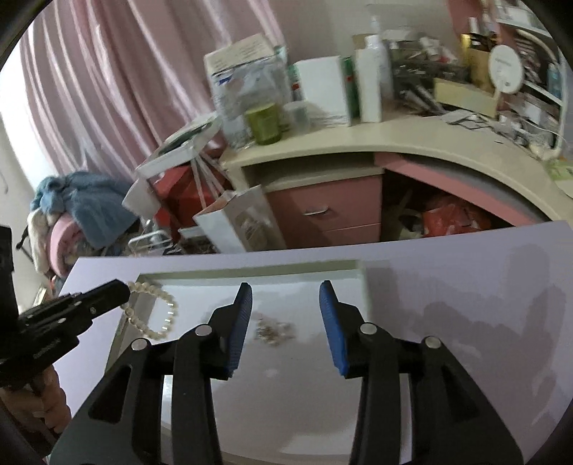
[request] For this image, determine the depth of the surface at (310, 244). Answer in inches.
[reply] It's roughly 28.8 in from the lens.
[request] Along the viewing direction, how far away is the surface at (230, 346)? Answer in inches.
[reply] Somewhere near 2.8 in.
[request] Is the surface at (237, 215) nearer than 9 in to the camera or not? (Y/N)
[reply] N
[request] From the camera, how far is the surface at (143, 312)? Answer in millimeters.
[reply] Maybe 250 mm.
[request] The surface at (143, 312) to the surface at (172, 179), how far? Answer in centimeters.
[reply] That's roughly 52.6 cm.
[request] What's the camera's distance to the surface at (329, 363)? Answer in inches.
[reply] Roughly 6.5 in.
